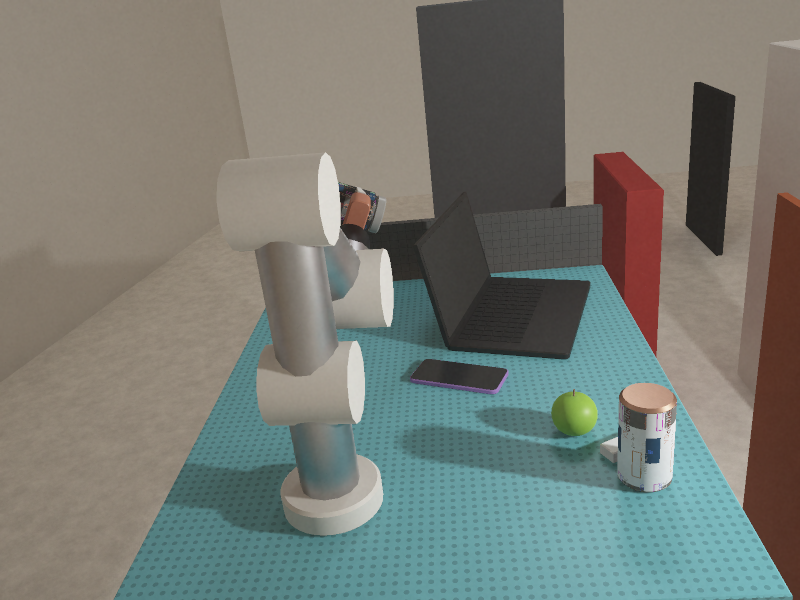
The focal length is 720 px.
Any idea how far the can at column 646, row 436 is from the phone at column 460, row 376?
0.38 m
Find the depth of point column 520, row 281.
1.49 m
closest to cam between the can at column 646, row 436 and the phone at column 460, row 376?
the can
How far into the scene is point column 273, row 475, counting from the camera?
1.00 m
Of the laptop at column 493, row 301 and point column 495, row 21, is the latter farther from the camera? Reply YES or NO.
YES
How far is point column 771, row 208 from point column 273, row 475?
2.09 m
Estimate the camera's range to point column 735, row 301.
3.42 m
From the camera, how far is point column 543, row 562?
0.80 m
